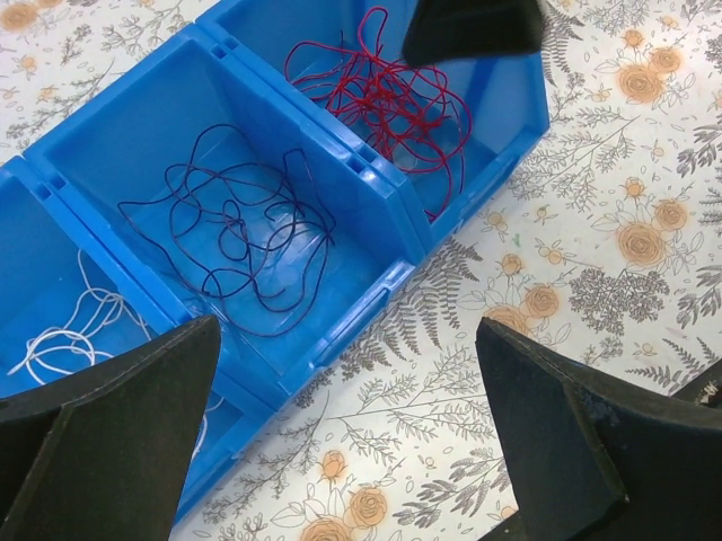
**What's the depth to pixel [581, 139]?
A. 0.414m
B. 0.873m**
A

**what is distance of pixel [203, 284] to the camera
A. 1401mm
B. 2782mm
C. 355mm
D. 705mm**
C

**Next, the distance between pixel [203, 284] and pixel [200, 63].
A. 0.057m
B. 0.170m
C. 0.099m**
B

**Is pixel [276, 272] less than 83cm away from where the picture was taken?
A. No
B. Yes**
B

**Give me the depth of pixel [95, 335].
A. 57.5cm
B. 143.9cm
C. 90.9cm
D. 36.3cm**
D

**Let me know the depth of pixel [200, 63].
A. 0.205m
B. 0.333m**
B

